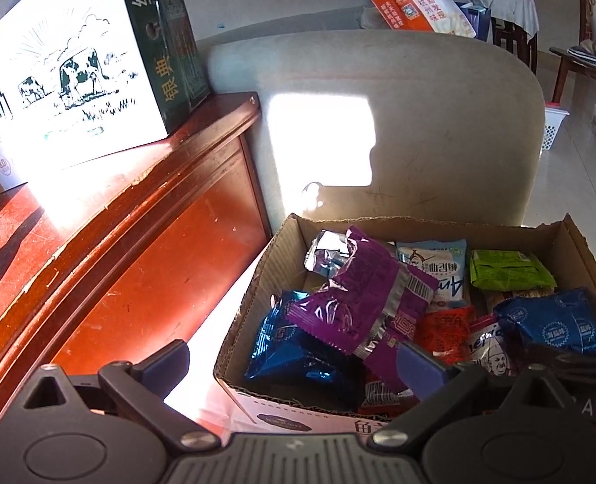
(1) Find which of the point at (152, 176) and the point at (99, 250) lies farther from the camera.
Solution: The point at (152, 176).
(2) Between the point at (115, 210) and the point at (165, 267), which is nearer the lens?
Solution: The point at (115, 210).
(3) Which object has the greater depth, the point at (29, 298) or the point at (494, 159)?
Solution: The point at (494, 159).
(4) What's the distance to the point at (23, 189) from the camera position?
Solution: 29 centimetres.
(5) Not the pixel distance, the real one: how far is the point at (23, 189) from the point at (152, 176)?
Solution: 23 centimetres.
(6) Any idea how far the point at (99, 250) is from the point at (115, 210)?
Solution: 3 centimetres.
